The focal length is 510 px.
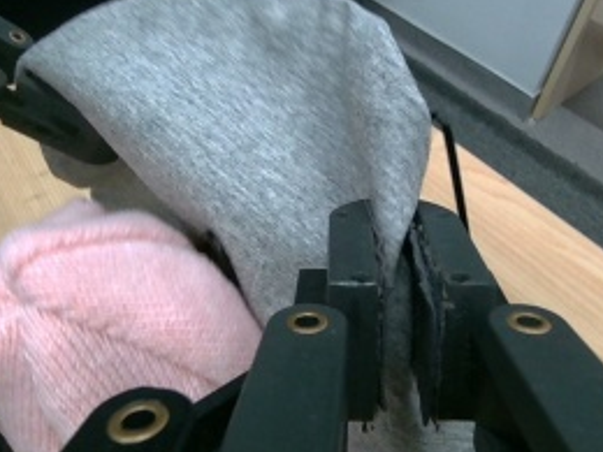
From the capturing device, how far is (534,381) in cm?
5.5

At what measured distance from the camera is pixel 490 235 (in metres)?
0.37

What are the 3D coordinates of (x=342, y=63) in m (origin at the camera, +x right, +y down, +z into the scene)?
(0.011, -0.042, 0.128)

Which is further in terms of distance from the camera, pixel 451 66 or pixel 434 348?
pixel 451 66

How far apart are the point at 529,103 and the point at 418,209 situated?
4.663ft

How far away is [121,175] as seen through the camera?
0.623ft

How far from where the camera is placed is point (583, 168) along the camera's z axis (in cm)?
125.9

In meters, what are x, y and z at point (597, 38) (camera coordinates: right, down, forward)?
(0.793, -0.504, 1.264)

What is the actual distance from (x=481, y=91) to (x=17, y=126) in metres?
1.47

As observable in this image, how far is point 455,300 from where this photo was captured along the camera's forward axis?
0.07 m

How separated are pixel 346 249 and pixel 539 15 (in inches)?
54.08

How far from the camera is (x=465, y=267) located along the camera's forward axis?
0.08 metres

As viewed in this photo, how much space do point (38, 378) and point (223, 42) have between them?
0.10m

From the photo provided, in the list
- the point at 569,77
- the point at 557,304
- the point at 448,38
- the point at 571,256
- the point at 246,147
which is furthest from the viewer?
the point at 448,38

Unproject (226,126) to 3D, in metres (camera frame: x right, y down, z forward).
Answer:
(-0.020, -0.027, 0.138)

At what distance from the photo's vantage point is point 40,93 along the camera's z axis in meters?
0.17

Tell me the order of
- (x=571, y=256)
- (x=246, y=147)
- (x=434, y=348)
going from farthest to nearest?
(x=571, y=256), (x=246, y=147), (x=434, y=348)

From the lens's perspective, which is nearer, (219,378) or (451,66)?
(219,378)

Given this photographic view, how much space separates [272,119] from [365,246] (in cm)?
6.1

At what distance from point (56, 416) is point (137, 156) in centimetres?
7.0

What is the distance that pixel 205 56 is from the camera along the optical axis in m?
0.15

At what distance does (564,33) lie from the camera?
118.3cm

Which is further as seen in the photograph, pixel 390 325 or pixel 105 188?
pixel 105 188
